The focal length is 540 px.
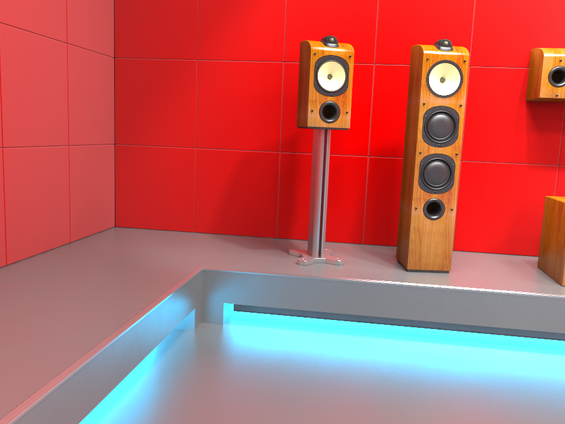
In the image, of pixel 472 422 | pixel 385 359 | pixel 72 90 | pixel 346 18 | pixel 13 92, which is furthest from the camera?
pixel 346 18

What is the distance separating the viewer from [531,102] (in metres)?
2.81

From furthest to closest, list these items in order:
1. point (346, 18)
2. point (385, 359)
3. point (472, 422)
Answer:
point (346, 18) > point (385, 359) > point (472, 422)

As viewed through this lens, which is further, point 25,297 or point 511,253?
point 511,253

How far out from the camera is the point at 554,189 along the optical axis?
9.35 ft

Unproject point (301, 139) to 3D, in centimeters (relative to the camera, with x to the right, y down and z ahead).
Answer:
(11, -41, 303)

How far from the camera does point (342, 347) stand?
7.22ft

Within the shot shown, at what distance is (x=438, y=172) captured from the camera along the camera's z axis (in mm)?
2394

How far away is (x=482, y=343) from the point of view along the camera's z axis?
230 cm

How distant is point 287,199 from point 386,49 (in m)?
0.98

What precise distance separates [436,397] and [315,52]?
151 centimetres

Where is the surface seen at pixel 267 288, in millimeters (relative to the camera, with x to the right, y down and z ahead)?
(-66, 334, 2351)

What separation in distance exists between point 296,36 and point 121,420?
2.16m

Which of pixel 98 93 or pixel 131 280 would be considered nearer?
pixel 131 280

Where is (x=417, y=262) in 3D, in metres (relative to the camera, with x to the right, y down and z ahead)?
(0.62, 0.23, 2.46)

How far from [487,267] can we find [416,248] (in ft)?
1.46

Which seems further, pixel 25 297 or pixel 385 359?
pixel 385 359

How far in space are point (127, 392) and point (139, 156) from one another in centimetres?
173

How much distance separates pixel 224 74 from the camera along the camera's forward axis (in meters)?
3.04

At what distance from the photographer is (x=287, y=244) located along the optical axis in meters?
2.98

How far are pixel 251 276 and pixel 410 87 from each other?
116cm

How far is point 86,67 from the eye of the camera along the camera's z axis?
283cm

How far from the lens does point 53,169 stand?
8.51 feet
